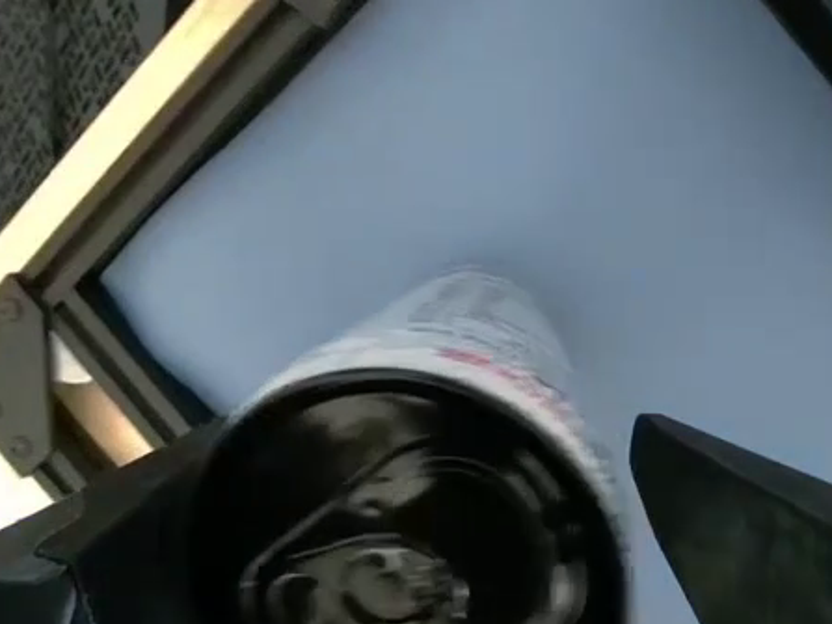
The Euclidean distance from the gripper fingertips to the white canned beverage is 3.6 cm.
